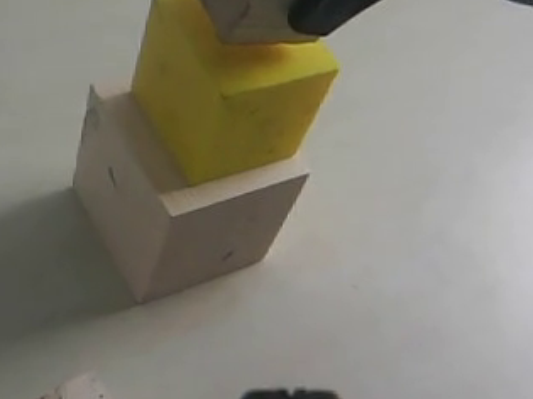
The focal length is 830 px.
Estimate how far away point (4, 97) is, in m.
0.466
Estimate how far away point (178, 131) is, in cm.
36.1
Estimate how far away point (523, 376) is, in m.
0.470
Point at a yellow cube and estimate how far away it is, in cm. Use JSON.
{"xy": [230, 109], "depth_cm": 33.3}
